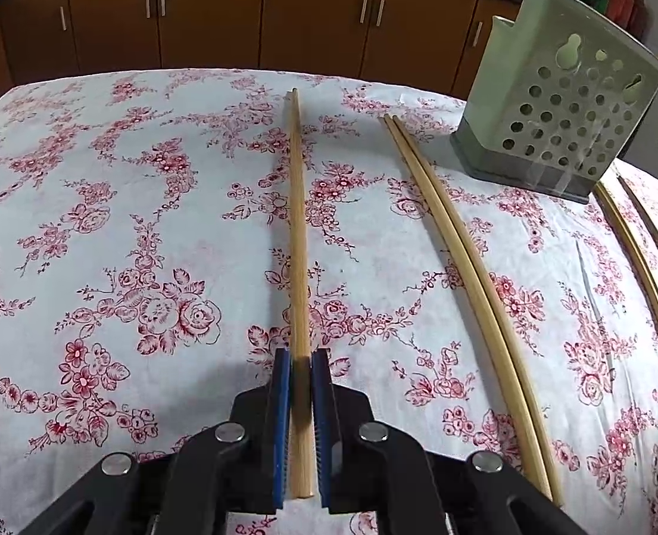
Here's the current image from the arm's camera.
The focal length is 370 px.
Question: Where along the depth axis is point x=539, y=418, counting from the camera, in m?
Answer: The depth is 0.122 m.

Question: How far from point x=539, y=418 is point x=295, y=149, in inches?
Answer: Somewhere around 7.4 in.

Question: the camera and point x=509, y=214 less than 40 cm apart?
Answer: Yep

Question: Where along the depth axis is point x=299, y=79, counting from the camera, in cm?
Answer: I'd say 27.7 cm.

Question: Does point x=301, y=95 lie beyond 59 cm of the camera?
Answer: Nope

